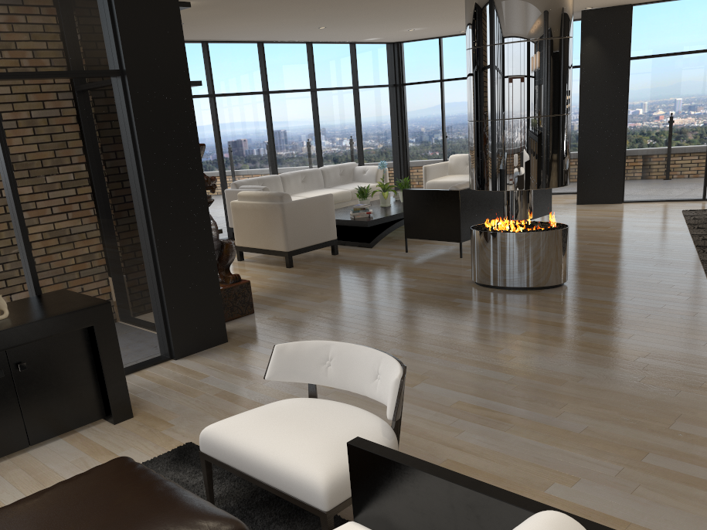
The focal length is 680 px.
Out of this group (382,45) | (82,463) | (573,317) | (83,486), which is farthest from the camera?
(382,45)

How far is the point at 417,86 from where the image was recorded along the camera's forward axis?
12595 millimetres

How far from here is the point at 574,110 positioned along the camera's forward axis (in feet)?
38.4

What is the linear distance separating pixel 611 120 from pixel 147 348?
7992 mm

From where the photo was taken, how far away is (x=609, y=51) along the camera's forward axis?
33.3 feet

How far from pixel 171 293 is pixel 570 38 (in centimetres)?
379

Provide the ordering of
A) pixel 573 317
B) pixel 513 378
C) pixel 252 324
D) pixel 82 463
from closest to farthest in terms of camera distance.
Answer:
pixel 82 463, pixel 513 378, pixel 573 317, pixel 252 324

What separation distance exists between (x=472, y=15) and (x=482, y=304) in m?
2.41

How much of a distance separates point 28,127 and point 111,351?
4.96ft

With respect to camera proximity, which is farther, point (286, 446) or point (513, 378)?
point (513, 378)

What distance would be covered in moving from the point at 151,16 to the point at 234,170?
5.56 meters

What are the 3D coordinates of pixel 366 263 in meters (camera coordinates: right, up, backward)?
(0.15, 0.01, -7.83)

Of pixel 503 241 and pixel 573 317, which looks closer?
pixel 573 317

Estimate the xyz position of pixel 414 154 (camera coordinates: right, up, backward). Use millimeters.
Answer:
(1120, 2020, -12880)

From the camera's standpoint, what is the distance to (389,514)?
1.88 metres

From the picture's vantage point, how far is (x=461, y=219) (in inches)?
301

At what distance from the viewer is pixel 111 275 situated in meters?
4.75

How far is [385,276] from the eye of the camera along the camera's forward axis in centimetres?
716

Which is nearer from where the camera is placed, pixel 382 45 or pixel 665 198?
pixel 665 198

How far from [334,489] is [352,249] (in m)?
6.45

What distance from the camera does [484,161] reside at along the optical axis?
6.12 metres

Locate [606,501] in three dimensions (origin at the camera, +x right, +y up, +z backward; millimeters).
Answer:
(1077, -1003, -2831)

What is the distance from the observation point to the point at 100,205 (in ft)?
15.3
